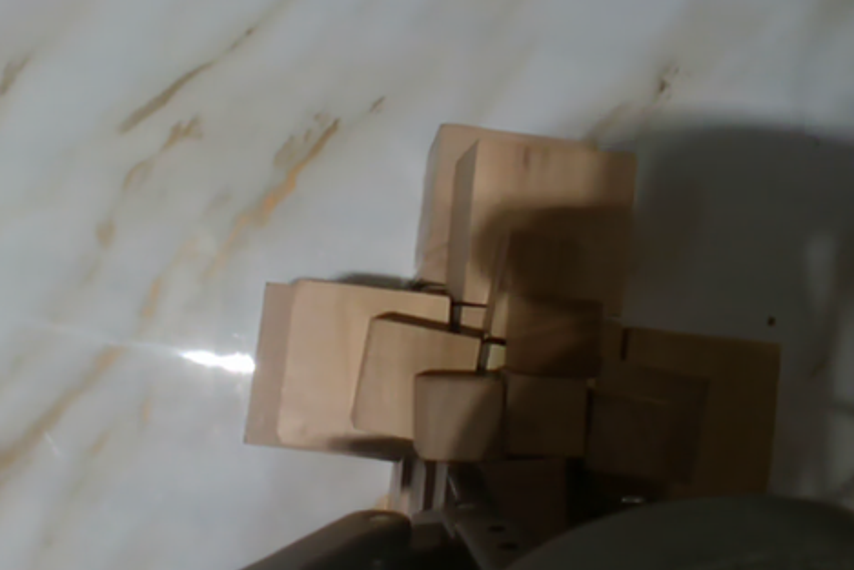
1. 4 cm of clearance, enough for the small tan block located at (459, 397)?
Yep
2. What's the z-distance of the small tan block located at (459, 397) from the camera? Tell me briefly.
Looking through the camera, the small tan block located at (459, 397) is about 19.9 cm away.
